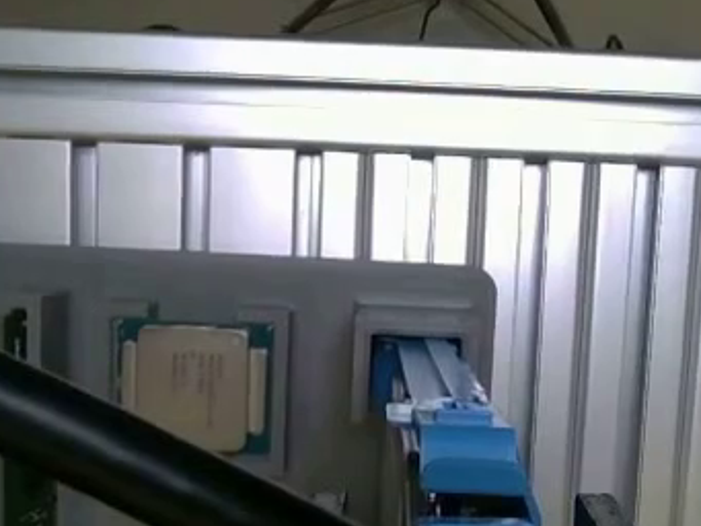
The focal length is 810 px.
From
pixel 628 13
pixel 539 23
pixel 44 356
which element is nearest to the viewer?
pixel 44 356

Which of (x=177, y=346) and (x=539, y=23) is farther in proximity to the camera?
(x=539, y=23)

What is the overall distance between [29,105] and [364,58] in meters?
0.12

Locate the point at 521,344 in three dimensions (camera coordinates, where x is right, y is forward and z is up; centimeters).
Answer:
(6.1, 28.6, -2.9)

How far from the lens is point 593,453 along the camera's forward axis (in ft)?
0.94

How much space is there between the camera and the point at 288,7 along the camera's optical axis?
1.10 meters

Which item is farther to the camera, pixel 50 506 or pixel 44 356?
pixel 50 506

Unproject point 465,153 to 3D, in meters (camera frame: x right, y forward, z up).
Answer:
(0.041, 0.286, 0.039)

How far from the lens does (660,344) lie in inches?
11.19

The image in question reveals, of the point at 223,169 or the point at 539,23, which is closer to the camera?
the point at 223,169

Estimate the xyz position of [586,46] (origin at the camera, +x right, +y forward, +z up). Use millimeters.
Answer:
(322, 1096, 295)

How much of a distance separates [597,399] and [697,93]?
11.4 cm

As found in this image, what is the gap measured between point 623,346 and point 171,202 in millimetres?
169

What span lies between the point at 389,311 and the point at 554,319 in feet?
0.20

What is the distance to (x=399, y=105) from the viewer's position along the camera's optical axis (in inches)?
11.27

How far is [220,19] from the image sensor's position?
110.8cm

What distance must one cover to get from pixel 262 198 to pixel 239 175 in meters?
0.01

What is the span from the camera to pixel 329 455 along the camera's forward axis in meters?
0.28

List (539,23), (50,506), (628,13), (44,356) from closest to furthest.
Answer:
(44,356), (50,506), (539,23), (628,13)

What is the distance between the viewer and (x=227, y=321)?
0.28 metres

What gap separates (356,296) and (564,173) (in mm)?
85

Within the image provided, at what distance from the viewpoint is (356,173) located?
0.942 ft

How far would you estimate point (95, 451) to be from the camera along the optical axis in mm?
64
